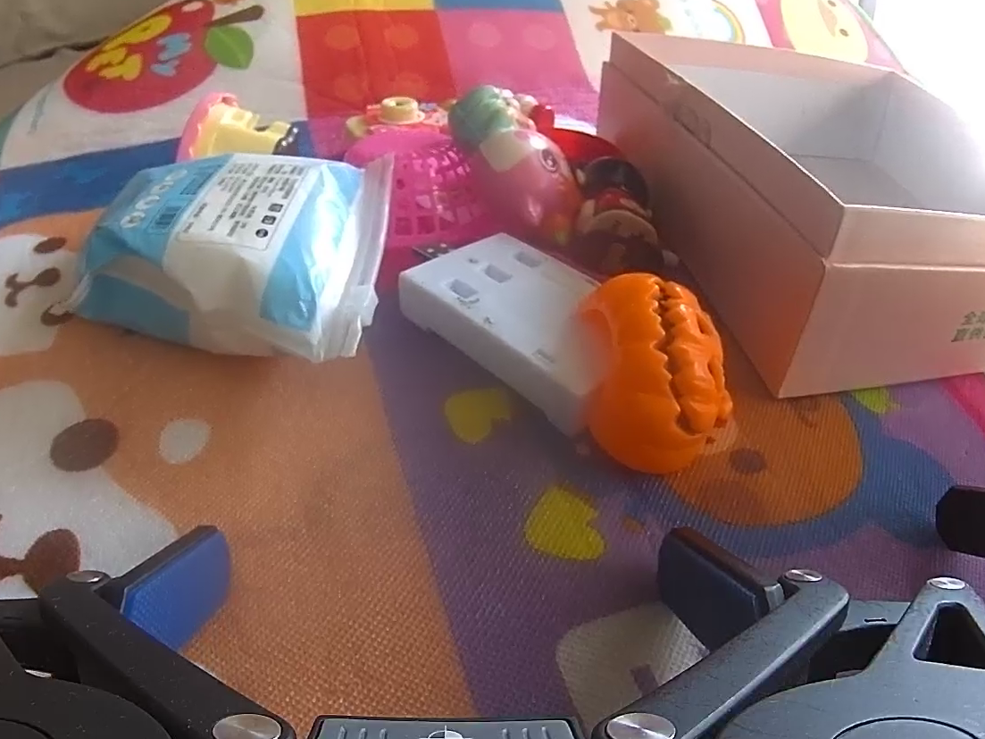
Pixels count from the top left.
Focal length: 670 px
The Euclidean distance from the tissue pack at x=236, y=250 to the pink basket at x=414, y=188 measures 8.4 centimeters.
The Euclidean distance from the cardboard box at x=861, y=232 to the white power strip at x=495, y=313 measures 11.1 centimeters.
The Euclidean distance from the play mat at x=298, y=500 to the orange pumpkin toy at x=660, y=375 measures 9.8 centimeters.
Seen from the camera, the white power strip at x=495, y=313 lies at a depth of 19.8 centimeters.
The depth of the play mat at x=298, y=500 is 17.1 centimeters.
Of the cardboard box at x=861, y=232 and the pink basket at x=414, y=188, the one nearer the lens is the cardboard box.
